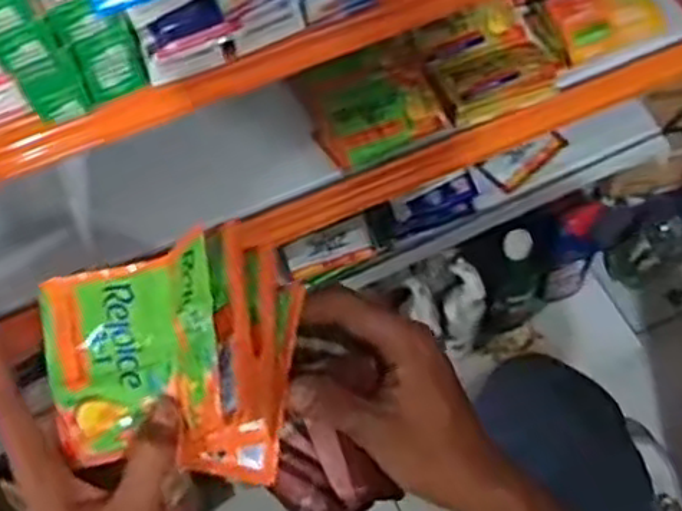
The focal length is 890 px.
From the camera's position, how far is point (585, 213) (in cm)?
103.8

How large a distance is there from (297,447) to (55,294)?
0.472 ft

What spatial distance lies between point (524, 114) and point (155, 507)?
480 mm

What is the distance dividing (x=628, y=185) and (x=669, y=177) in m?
0.051

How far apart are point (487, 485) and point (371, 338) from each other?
0.319ft

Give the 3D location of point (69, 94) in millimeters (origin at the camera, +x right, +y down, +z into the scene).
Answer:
(-153, -91, 501)

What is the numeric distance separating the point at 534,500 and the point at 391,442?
0.277ft

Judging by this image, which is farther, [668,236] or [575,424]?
[668,236]

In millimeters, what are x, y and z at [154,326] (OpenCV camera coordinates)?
(-95, 36, 451)

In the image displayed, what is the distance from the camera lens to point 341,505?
463 mm

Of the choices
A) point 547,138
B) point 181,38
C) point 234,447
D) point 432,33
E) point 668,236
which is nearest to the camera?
point 234,447

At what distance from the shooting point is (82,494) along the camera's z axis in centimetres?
41.4

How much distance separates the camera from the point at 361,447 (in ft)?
1.474

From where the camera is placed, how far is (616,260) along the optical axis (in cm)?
136.2

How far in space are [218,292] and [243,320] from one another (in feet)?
0.057

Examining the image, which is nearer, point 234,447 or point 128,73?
point 234,447

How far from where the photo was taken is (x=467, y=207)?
0.883 metres

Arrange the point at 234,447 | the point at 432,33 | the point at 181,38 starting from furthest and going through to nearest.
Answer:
1. the point at 432,33
2. the point at 181,38
3. the point at 234,447

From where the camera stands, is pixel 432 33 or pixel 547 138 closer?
pixel 432 33

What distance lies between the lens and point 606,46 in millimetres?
778

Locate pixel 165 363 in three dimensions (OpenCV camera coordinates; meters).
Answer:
(-0.088, 0.054, 0.446)

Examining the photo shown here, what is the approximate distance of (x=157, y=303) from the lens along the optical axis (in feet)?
1.486

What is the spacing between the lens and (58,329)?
0.445 metres
